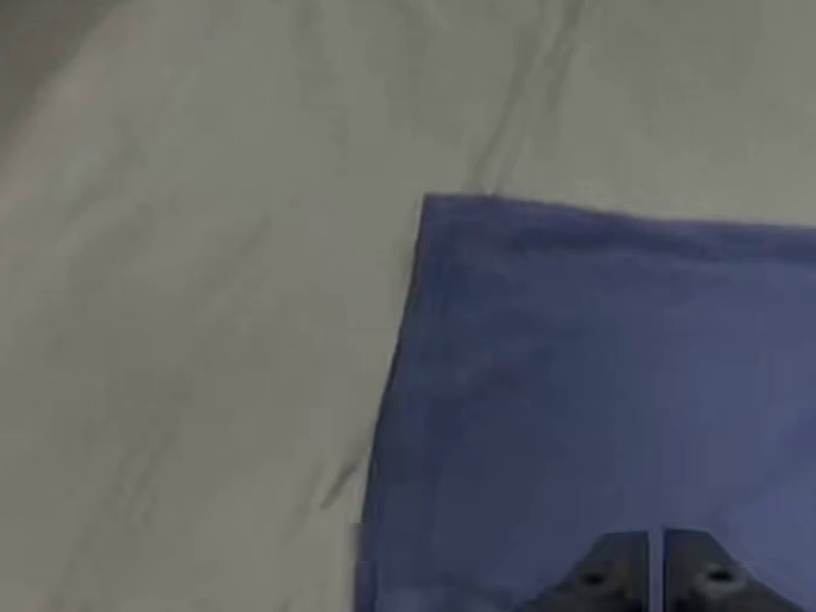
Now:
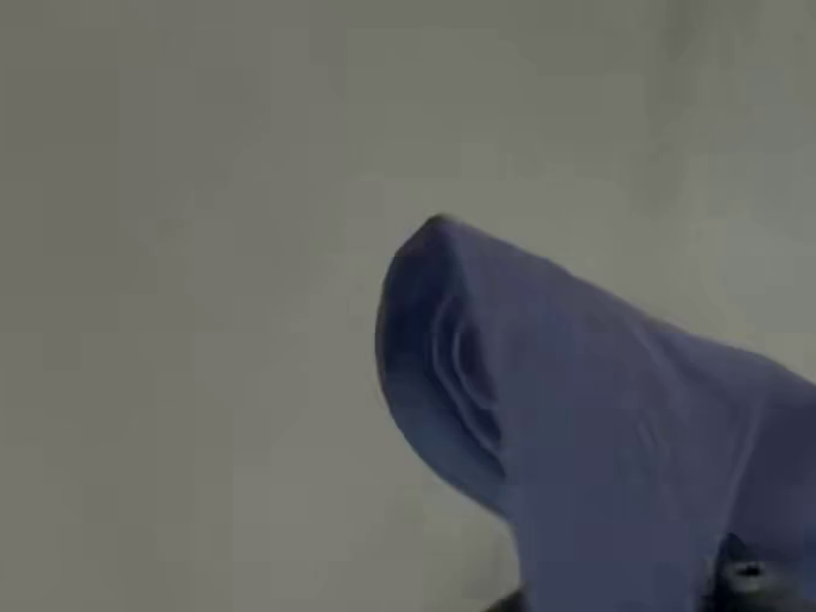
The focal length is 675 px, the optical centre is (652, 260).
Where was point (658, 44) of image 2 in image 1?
[473, 191]
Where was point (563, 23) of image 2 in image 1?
[385, 199]
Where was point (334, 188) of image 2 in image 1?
[205, 399]
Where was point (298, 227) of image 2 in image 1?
[184, 434]
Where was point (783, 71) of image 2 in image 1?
[606, 175]
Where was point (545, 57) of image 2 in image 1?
[366, 240]
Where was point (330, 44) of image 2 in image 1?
[200, 277]
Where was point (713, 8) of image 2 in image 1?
[538, 130]
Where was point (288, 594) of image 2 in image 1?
out of view
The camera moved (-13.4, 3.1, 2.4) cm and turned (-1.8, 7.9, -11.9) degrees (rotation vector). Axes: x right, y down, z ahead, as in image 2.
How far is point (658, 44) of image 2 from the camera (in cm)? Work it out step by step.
Same point in image 1: (473, 191)
Lens distortion: small
Corrected for the turn = (473, 191) rotated by (1.8, -7.9, 11.9) degrees = (390, 119)
Disparity in x = 390 − 658 = -268 px
Pixels from centre = 390 − 652 = -262 px
Depth = (focal length × move right − pixels from centre × move ahead) ÷ disparity = (675 × (-13.4) − (-262) × 2.4) ÷ (-268) = (-9045 − (-628.8)) ÷ (-268) = -8416.2 ÷ (-268) = 31.4 cm
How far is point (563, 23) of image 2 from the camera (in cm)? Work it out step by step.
Same point in image 1: (385, 199)
Lens distortion: too large to triangulate
Depth by eye ≈ 29.0 cm
